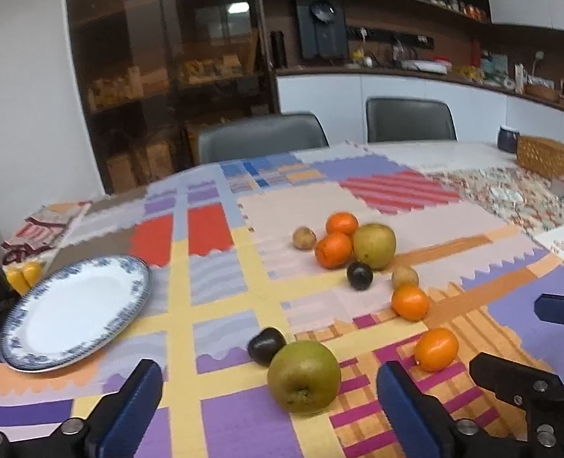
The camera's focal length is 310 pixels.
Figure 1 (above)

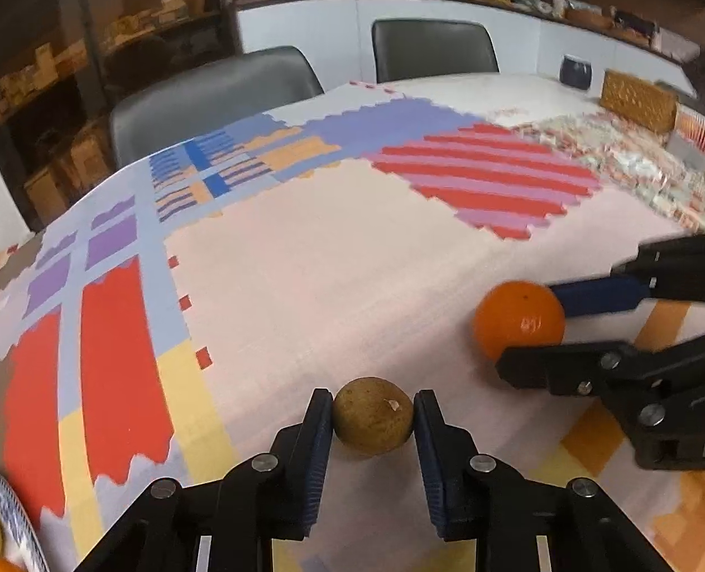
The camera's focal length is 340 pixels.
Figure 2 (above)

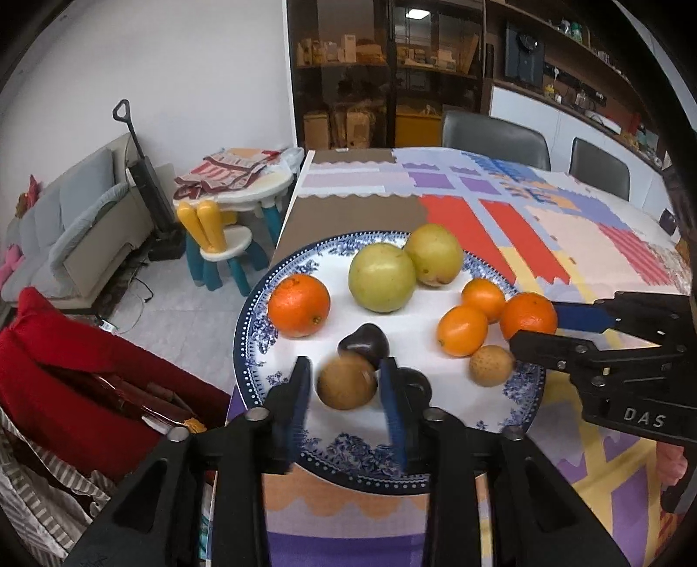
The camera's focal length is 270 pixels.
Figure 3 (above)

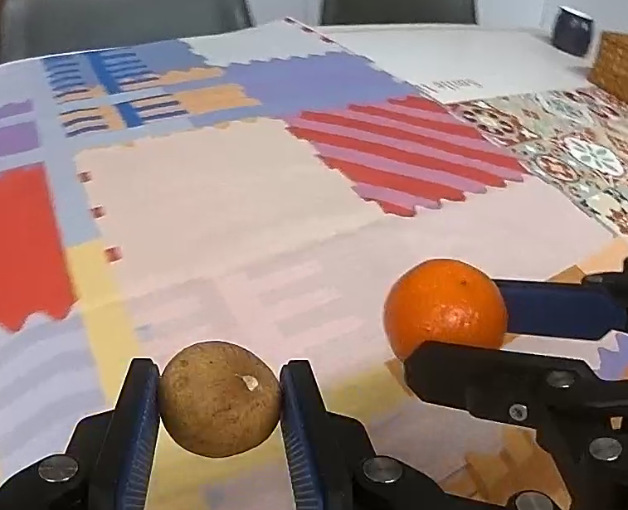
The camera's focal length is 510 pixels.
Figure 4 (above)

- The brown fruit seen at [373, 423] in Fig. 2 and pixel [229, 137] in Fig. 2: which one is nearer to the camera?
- The brown fruit seen at [373, 423] in Fig. 2
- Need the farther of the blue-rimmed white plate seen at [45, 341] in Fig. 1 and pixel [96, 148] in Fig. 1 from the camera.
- Pixel [96, 148] in Fig. 1
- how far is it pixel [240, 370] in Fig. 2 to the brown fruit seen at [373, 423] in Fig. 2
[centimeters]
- Around 8.0 centimetres
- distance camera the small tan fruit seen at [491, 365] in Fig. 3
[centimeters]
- Around 13.6 centimetres
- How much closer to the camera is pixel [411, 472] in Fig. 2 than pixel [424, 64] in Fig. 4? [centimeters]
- 53.8 centimetres
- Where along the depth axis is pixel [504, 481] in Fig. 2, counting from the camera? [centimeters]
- Around 6.4 centimetres
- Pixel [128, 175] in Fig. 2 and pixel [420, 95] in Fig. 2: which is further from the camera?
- Pixel [420, 95] in Fig. 2
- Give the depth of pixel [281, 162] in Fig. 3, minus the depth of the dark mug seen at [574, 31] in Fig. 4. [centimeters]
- 21.8 centimetres
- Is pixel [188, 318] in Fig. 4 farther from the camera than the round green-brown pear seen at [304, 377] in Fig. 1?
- Yes
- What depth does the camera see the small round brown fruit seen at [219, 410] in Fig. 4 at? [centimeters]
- Around 10.8 centimetres
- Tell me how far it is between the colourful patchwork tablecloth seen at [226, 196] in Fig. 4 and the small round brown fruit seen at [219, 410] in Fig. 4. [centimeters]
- Around 26.6 centimetres
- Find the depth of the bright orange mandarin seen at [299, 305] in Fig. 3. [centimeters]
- Around 15.6 centimetres
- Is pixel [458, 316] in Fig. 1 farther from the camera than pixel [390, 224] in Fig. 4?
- No
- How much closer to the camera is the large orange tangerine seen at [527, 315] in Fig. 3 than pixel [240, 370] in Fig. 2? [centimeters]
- 2.9 centimetres
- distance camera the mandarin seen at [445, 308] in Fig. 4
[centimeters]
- Around 14.9 centimetres
